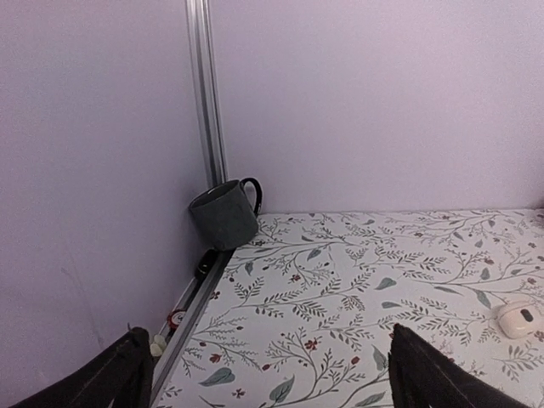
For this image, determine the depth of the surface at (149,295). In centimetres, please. Roughly 33.6 cm.
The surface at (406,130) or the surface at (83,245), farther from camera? the surface at (406,130)
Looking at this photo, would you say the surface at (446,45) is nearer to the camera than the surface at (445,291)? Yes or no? no
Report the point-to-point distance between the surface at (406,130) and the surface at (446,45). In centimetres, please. The distance is about 17.3 cm.
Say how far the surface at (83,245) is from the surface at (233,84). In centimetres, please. Roughly 36.4 cm in a straight line.
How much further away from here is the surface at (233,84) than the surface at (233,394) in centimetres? The gap is 26.3 cm.
